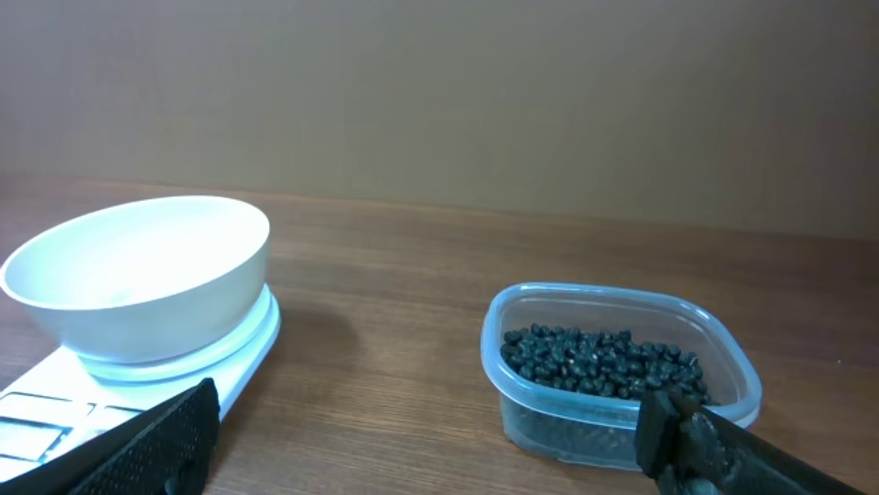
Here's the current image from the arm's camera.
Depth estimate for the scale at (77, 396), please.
The distance from the camera to the scale is 0.294 metres.
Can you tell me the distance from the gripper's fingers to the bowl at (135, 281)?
The Euclidean distance from the gripper fingertips to the bowl at (135, 281) is 0.378 metres.
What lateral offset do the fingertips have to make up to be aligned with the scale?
To be in line with the scale, the fingertips should slide 0.239 metres left.
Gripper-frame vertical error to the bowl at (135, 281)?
The TCP, moving up or down in the gripper frame to center on the bowl at (135, 281), needs to go 0.111 metres down.
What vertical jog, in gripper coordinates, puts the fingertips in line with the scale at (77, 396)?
For the arm to point straight at the scale at (77, 396), its up/down shift in the gripper's own frame is 0.142 metres down.
